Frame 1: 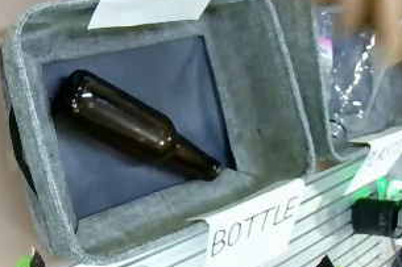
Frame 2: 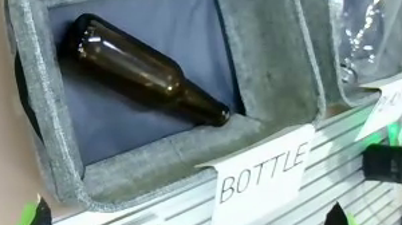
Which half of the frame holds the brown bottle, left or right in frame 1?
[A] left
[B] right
[A] left
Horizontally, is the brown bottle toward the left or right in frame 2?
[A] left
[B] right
[A] left
